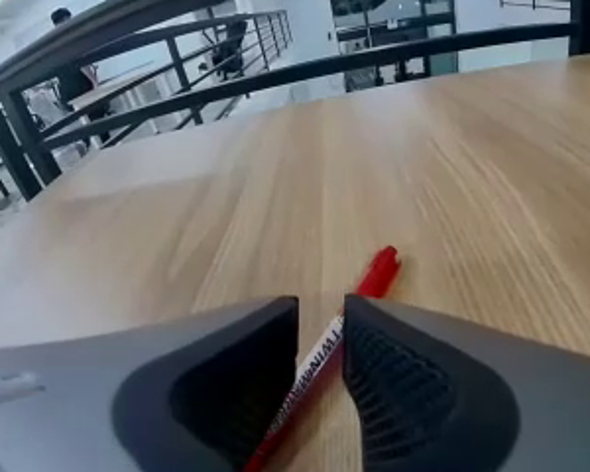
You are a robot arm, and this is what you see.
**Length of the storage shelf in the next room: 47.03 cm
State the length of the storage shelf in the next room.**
47.03 cm

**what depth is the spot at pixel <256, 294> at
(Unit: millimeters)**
191

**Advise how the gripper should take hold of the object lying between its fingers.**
Grip it gently across its middle.

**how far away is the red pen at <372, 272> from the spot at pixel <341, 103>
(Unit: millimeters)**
316

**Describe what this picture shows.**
A gripper with two dark fingers is poised over a red and white marker on a wooden table, with dark railings and a bright indoor space behind.

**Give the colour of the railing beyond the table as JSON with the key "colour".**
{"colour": "dark grey"}

